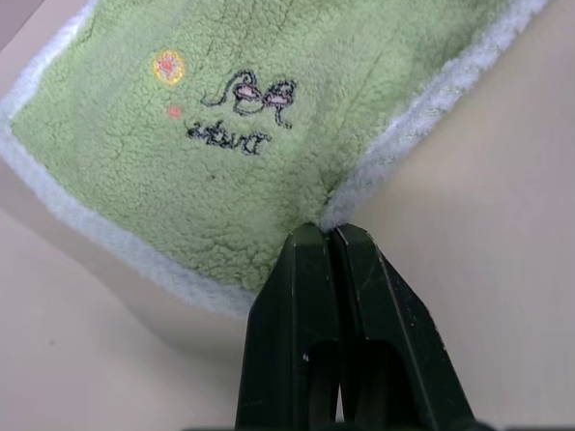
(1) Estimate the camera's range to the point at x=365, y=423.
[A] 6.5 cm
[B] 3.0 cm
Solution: A
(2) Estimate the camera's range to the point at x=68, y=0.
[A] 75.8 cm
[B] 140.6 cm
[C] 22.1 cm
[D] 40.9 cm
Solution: C
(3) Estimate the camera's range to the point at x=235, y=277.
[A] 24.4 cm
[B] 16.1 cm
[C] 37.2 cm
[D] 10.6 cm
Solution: D
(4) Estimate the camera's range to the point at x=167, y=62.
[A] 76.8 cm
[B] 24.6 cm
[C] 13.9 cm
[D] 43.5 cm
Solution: C
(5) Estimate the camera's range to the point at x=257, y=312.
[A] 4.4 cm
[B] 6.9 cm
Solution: B
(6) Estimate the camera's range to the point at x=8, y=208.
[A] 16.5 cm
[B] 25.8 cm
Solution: A
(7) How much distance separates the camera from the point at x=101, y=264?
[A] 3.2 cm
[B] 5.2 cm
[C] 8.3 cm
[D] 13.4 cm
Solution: D
